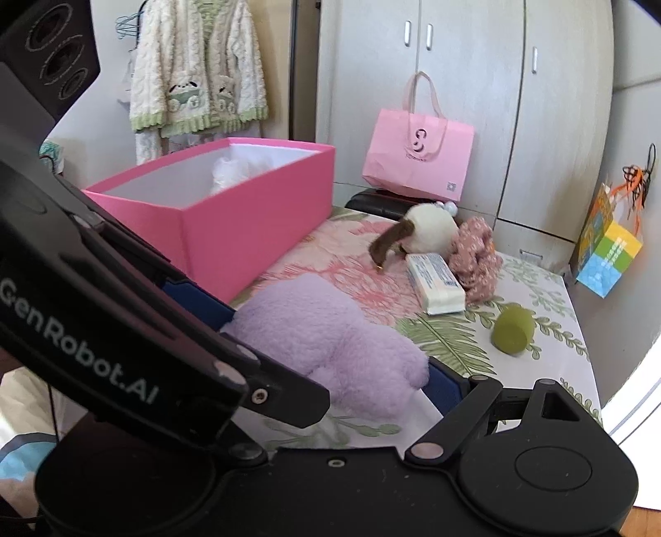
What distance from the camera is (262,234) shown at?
304 millimetres

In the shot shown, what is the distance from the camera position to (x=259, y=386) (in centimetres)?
8.2

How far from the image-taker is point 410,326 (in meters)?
0.28

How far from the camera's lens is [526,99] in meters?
0.70

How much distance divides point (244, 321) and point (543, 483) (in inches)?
4.89

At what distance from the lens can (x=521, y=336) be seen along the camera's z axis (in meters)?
0.23

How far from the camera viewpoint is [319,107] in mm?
979

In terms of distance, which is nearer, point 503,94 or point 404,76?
point 503,94

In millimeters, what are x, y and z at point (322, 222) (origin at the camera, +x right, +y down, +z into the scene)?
(-20, -103, 444)

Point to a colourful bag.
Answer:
[607,256]

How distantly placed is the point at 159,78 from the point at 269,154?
0.71 m

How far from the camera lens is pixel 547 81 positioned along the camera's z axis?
629 millimetres

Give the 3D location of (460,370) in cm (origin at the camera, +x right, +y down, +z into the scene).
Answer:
(10.3, 6.4, 23.6)

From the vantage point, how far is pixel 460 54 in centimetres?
70.3

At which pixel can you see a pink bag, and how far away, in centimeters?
(417, 157), 85.0 centimeters

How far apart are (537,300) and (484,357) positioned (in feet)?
0.49

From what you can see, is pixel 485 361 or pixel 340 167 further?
pixel 340 167

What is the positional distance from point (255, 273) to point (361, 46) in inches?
38.01

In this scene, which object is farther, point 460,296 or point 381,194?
point 381,194
